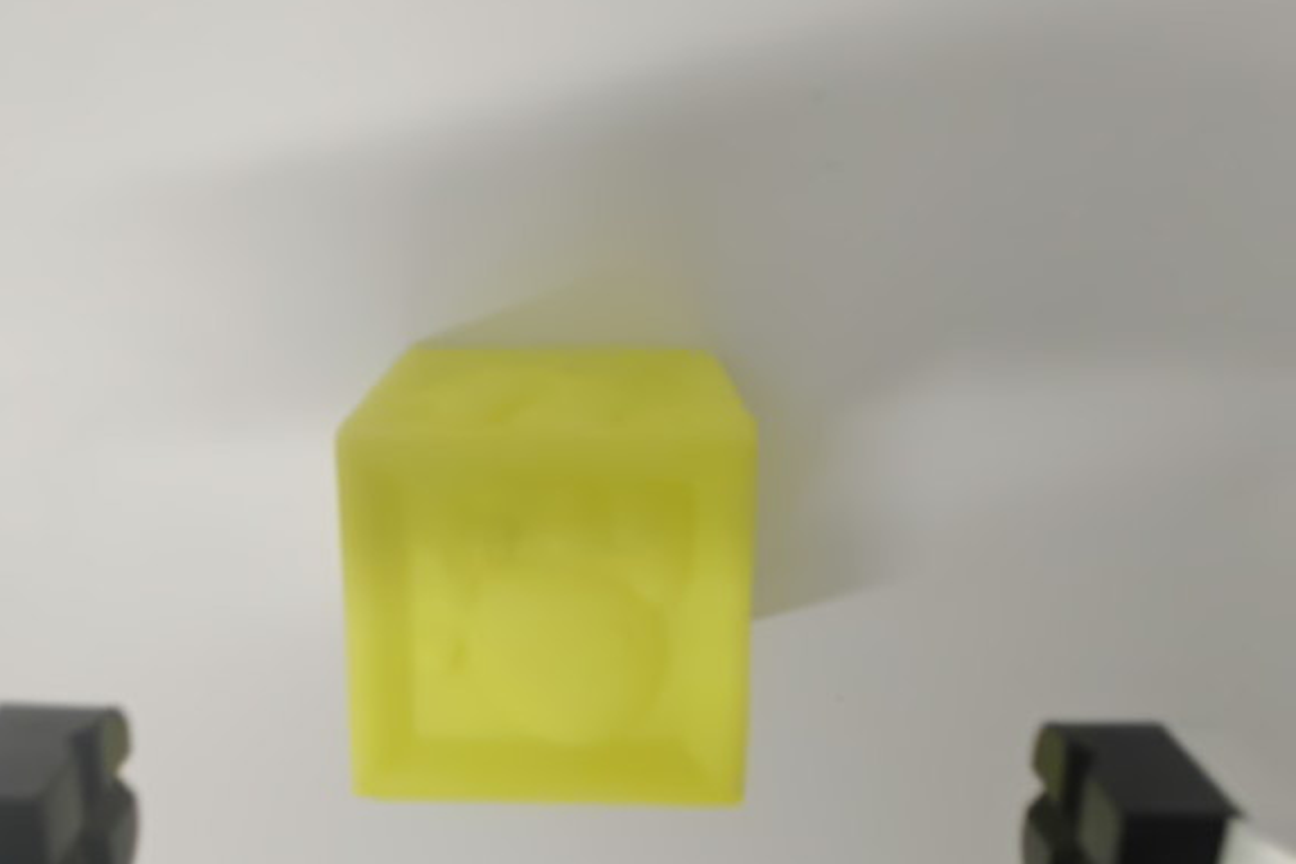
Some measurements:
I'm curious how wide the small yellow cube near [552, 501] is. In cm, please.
5.4 centimetres
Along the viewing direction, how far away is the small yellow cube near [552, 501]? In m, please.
0.152 metres
